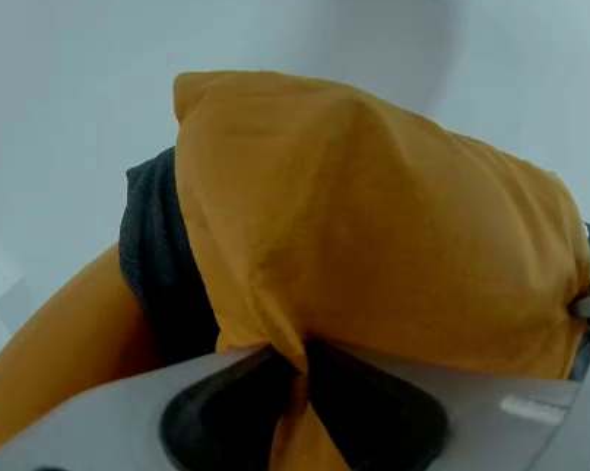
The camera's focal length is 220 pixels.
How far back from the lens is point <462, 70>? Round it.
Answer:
Around 23cm.
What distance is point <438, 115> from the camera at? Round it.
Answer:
26cm.
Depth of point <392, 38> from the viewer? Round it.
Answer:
The depth is 21cm.
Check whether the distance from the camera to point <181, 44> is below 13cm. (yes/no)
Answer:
No.
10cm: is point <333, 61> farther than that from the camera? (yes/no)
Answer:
Yes.
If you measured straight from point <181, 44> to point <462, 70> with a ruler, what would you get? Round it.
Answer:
38cm
